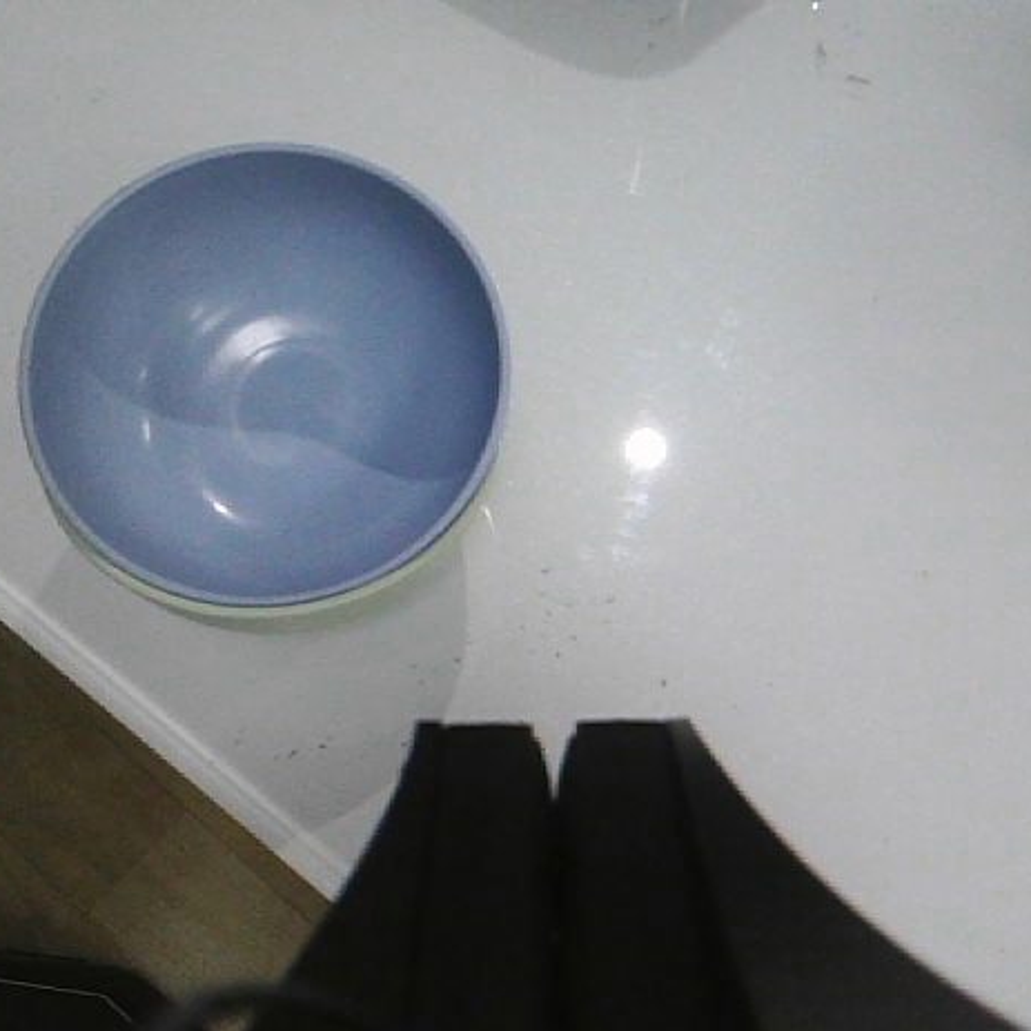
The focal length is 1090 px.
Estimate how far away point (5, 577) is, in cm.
35.9
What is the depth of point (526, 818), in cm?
9.7
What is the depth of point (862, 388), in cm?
41.1
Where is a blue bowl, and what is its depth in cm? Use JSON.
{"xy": [266, 350], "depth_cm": 36.3}
